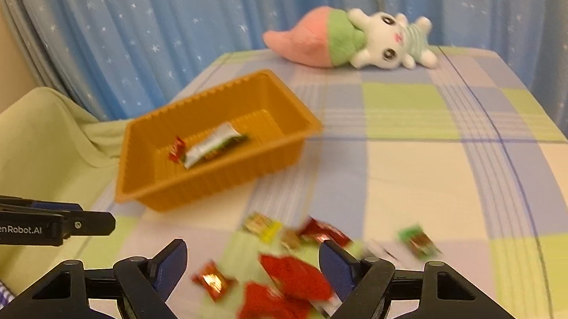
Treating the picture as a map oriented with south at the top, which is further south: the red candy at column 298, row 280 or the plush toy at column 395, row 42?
the plush toy

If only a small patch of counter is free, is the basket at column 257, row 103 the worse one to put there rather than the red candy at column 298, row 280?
yes

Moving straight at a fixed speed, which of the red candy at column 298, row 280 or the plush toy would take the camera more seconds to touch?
the plush toy

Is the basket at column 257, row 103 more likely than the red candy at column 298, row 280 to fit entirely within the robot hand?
no

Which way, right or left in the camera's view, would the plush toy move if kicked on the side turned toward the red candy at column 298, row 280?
right

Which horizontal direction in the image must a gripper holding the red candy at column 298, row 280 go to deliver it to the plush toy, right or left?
right

